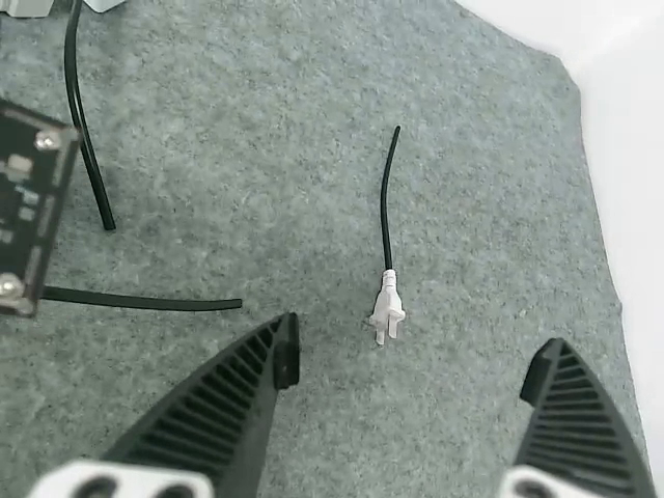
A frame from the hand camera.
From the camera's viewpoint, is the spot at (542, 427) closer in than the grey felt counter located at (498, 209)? yes
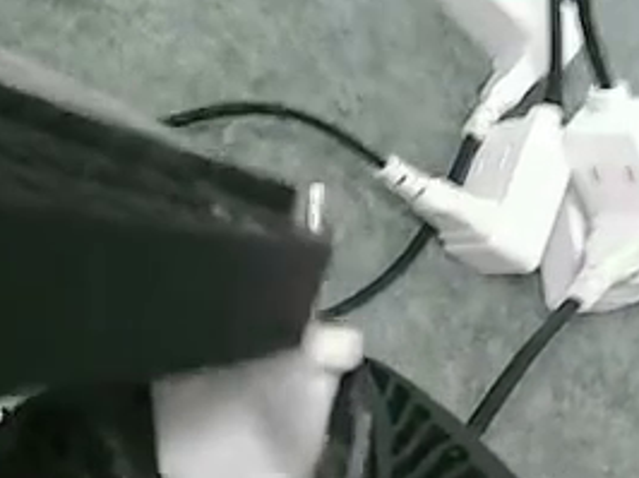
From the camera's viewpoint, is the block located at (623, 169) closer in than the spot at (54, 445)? no
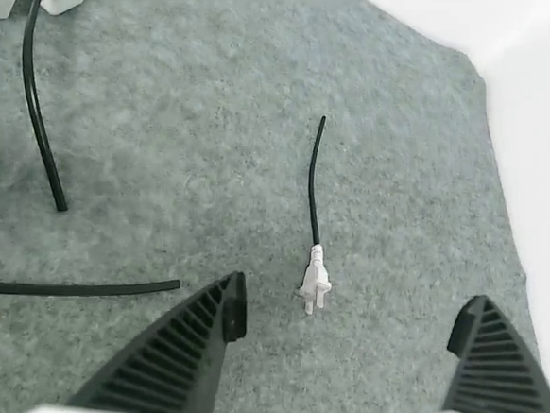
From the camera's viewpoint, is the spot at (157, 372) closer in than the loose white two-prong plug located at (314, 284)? yes
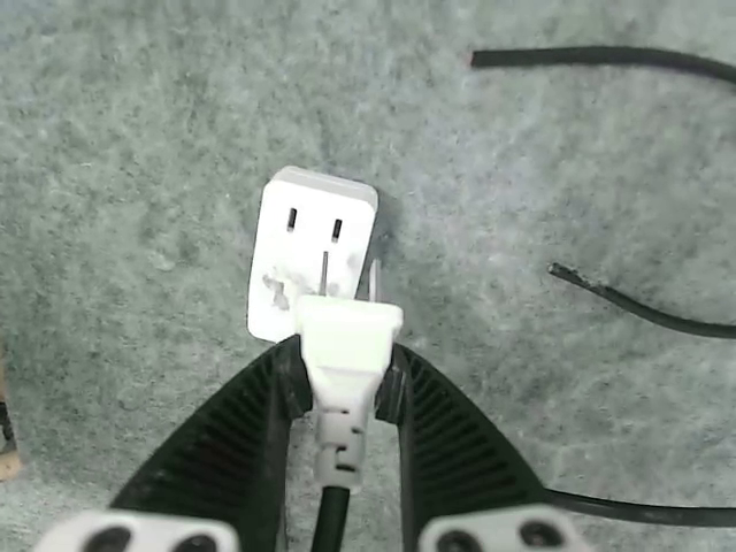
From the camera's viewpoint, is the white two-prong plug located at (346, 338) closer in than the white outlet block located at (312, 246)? yes
